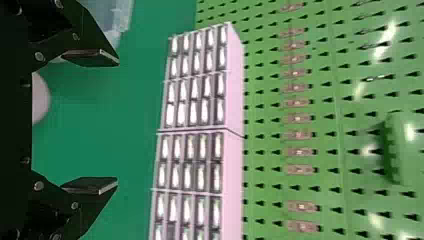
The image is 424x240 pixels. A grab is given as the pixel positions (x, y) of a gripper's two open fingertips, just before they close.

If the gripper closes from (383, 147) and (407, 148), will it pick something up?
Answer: Yes

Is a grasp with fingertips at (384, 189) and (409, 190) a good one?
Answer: No

